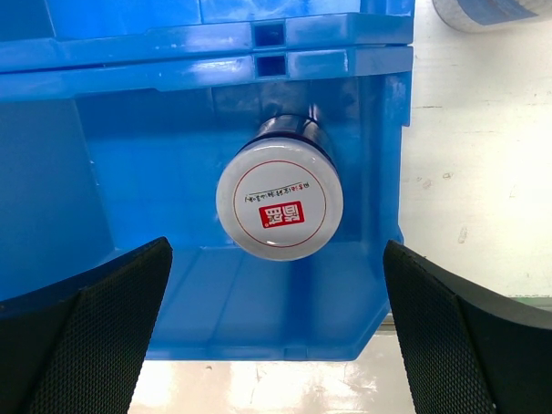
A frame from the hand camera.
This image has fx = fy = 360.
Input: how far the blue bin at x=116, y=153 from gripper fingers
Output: That's about 18.2 centimeters.
